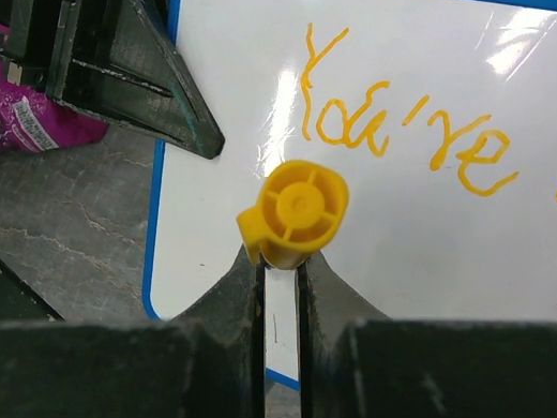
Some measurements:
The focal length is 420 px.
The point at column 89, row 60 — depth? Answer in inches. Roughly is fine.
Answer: 8 inches
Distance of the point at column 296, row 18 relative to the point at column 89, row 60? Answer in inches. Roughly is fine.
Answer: 4 inches
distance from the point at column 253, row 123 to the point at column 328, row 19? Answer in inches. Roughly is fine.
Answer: 2 inches
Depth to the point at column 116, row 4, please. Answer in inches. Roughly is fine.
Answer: 8 inches
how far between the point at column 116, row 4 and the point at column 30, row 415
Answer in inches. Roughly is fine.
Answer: 8 inches
